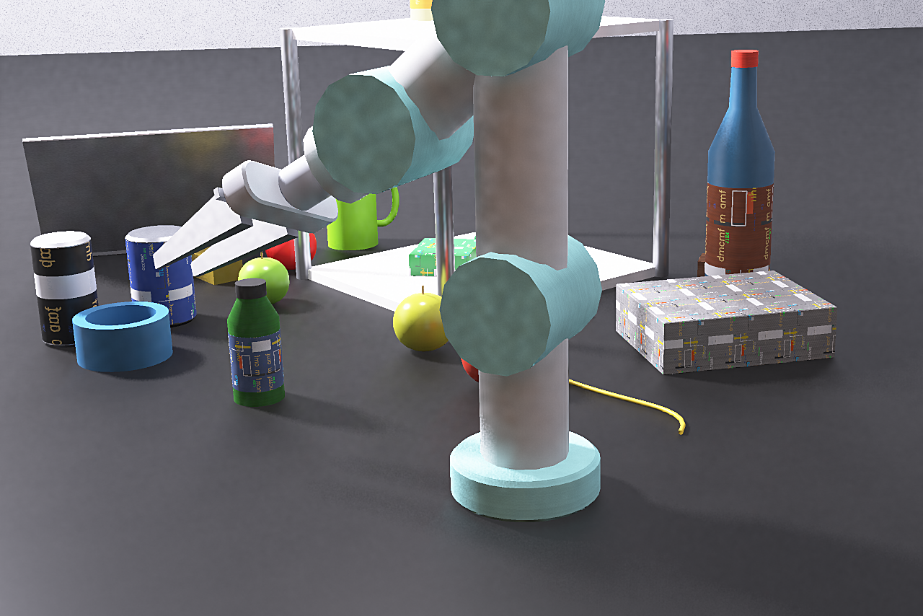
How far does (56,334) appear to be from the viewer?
1451 mm

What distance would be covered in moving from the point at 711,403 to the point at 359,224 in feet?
2.469

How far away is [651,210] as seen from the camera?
2044 millimetres

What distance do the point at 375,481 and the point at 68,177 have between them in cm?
87.8

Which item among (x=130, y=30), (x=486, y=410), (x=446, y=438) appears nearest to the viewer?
(x=486, y=410)

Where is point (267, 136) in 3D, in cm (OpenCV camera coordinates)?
(-26.8, -23.7, 177.5)

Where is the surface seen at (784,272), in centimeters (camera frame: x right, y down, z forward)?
(42.2, -4.7, 167.6)

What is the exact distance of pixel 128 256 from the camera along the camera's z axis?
1.505m

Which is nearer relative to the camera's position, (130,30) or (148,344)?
(148,344)

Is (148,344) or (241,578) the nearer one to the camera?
(241,578)

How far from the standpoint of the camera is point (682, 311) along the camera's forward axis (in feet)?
4.383

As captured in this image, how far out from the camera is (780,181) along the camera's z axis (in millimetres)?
2237

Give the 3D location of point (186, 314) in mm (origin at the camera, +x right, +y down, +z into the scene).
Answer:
(-327, 8, 1525)

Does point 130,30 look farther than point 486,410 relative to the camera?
Yes

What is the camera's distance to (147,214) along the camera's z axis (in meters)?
1.827

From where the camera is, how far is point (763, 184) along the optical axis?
147.0cm

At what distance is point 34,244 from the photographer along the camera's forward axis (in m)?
1.431

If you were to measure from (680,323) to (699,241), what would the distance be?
56.8cm

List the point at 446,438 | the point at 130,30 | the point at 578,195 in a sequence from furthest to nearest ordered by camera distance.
1. the point at 130,30
2. the point at 578,195
3. the point at 446,438

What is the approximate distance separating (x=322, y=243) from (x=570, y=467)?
3.133 feet

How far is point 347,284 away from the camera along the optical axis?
64.26 inches

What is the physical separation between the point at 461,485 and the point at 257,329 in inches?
12.53

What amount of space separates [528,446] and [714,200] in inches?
23.07
